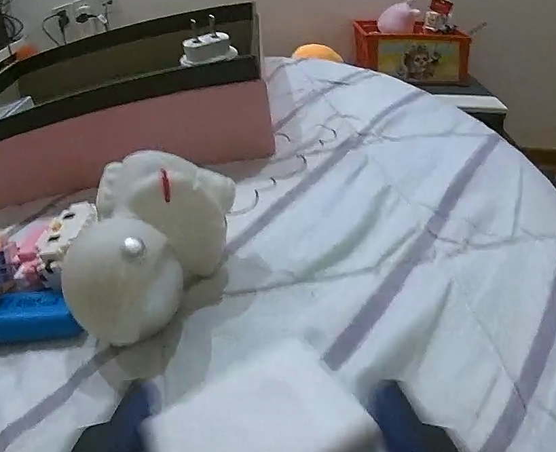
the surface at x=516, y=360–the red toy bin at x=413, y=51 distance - 45.0 inches
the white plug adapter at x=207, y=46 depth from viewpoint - 9.6 inches
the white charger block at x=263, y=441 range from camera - 3.3 inches
